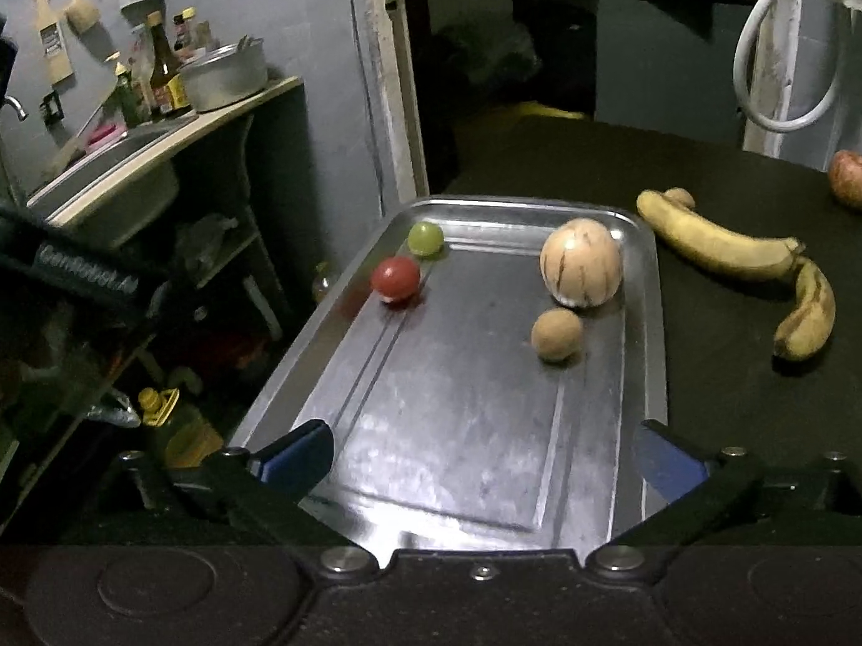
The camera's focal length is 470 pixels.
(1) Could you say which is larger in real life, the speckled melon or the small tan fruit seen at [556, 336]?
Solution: speckled melon
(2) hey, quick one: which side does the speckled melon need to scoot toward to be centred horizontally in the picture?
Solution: left
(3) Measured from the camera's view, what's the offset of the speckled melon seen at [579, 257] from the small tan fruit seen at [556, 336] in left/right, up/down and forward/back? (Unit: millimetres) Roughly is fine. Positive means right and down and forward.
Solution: [17, -44, 19]
